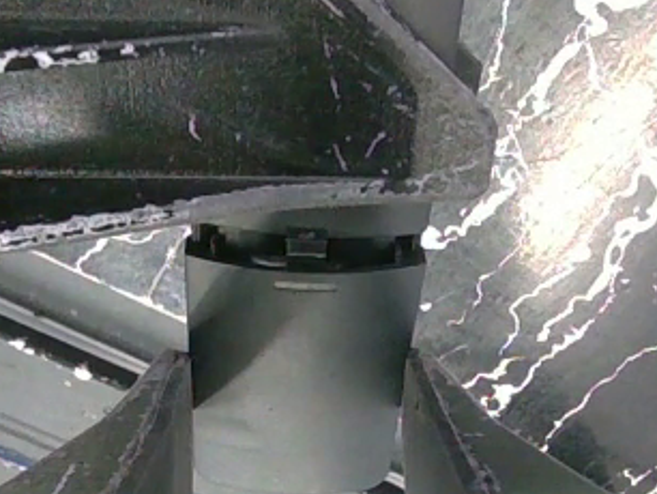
<question>Distance from camera: which is greater, the spot at (282, 312) or the spot at (338, 52)?</question>
<answer>the spot at (282, 312)</answer>
<question>How far back from the lens is the spot at (527, 222)?</question>
<answer>approx. 30.1 centimeters</answer>
<question>Going by depth from the camera, is the spot at (604, 69) the nearer one relative to the spot at (503, 458)?</question>
<answer>no</answer>
<question>How far from the camera would you say the spot at (555, 50) is?</question>
<answer>approx. 27.0 centimeters</answer>
<question>How far does the camera sit from the spot at (342, 215)?</question>
<answer>approx. 13.2 centimeters</answer>
<question>Calculate the distance from the spot at (342, 215) to the spot at (604, 69).</question>
<answer>approx. 17.3 centimeters</answer>
